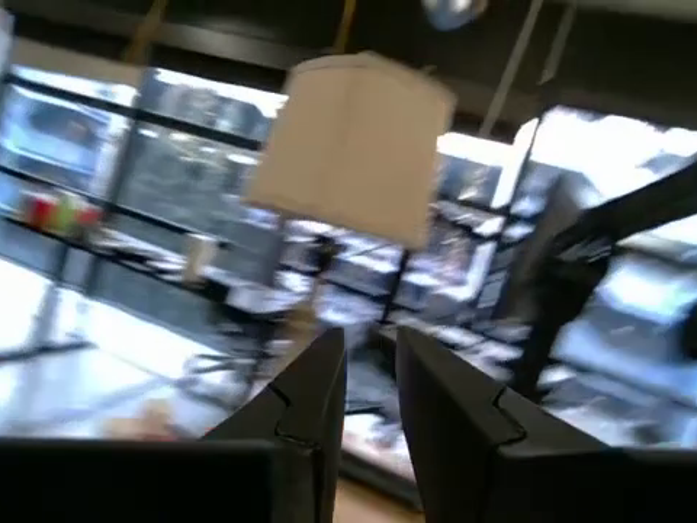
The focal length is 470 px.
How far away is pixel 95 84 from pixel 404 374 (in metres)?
4.814

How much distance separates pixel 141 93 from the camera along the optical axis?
155.41 inches

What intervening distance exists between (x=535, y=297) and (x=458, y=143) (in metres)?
3.068

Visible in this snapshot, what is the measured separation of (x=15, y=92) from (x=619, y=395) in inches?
219.51

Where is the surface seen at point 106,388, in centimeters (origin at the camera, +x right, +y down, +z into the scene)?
(-133.9, 70.3, 251.6)

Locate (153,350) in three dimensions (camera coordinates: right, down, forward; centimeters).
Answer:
(-138.4, 63.1, 324.6)

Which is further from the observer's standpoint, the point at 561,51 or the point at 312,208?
the point at 561,51

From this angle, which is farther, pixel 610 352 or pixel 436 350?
pixel 610 352

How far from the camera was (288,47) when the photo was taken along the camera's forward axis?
3.565 meters

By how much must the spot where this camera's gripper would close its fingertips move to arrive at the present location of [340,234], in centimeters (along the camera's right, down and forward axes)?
(-1.6, -5.5, 50.2)

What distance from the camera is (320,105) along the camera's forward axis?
57.0 centimetres

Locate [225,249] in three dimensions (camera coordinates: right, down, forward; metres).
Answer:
(-0.944, -0.094, 3.565)

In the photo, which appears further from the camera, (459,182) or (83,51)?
(83,51)

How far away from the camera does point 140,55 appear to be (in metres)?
3.938

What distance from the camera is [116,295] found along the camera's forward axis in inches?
151.62

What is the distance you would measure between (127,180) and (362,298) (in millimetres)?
2249

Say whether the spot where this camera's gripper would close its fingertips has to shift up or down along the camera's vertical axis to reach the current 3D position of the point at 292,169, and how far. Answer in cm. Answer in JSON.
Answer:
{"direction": "up", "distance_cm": 13.0}

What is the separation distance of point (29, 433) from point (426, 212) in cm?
209.0

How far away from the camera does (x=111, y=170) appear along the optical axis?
3977 mm

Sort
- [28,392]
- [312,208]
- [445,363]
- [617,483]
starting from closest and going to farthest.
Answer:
[617,483], [445,363], [312,208], [28,392]

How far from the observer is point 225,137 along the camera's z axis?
3.736 m

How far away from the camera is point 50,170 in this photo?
4.126 metres

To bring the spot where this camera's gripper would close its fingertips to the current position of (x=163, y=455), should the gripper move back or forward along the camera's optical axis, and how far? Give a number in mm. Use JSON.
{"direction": "back", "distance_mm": 76}

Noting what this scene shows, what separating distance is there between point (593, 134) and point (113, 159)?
3758 millimetres

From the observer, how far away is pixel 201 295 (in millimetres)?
2043

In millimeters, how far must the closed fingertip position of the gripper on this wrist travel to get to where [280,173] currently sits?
480

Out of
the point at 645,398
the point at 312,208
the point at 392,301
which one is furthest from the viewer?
the point at 645,398
